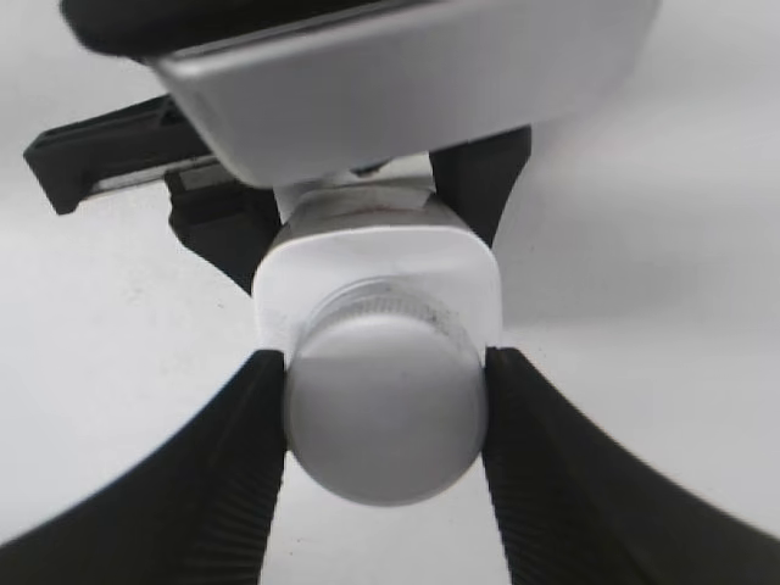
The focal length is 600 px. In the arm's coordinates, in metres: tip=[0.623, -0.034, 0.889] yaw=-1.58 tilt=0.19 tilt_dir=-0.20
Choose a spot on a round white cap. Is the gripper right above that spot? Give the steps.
Round white cap: at (384, 408)
Where the gripper would land: (387, 395)
Error right in the image ≈ -0.001 m
Error up in the image ≈ 0.005 m, ignoring height (the point only appears below the landing spot because of the viewpoint)
Image right, in the arm's axes = (cos(yaw), sin(yaw)) = (cos(-1.58), sin(-1.58)) = (-0.009, -1.000)
Image up, in the arm's axes = (-sin(yaw), cos(yaw)) = (1.000, -0.009)
Move = error right × image right + error up × image up = -0.001 × (-0.009, -1.000) + 0.005 × (1.000, -0.009) = (0.005, 0.001) m
Goal = tip + move = (0.623, -0.034) + (0.005, 0.001) = (0.628, -0.033) m
Length of the move = √(0.005² + 0.001²) = 0.005 m
Lined up (within 0.02 m)? 0.005 < 0.02, so yes
